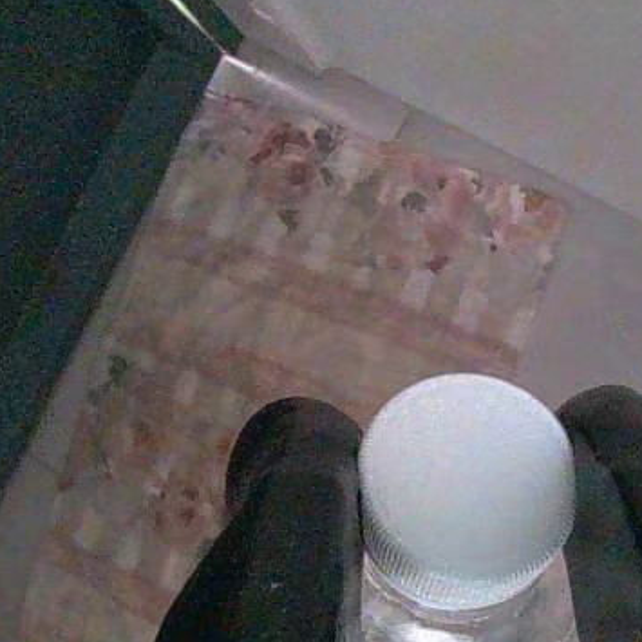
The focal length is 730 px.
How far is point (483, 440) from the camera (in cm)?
9.0
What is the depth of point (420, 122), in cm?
69.3
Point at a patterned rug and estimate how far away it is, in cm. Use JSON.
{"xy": [322, 263], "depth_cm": 71.2}
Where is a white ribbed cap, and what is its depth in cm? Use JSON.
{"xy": [463, 462], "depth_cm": 8.9}
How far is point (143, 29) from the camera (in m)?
0.639
